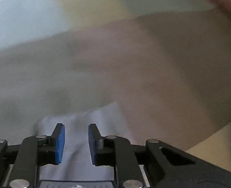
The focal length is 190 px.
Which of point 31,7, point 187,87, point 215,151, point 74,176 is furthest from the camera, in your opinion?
point 31,7

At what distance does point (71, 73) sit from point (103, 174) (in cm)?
14.1

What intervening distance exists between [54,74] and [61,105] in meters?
0.048

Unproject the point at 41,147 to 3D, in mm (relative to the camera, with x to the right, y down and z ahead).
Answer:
(-34, 26, 85)

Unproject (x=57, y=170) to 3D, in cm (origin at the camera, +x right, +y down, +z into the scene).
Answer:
(-5.9, 8.3, 19.0)

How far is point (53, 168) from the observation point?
190 millimetres

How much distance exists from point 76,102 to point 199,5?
401 mm

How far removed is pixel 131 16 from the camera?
35.2 cm

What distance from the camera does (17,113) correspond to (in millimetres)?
216

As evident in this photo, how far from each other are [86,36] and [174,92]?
16.5 centimetres

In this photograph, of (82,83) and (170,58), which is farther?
(170,58)

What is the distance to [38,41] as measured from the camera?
0.284m

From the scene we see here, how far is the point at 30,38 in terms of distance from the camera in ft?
0.940

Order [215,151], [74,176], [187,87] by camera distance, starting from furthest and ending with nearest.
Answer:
[187,87]
[215,151]
[74,176]

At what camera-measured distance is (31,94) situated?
23.3cm

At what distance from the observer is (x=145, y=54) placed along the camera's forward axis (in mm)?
300

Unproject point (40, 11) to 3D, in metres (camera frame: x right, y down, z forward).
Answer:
(-0.141, -0.160, 0.328)

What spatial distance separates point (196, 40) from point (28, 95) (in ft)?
1.023

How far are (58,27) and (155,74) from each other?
181 mm

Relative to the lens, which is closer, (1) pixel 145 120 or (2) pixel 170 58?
(1) pixel 145 120

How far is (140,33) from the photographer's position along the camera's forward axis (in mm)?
327

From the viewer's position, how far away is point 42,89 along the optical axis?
9.47 inches

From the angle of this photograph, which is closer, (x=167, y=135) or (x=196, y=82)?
(x=167, y=135)
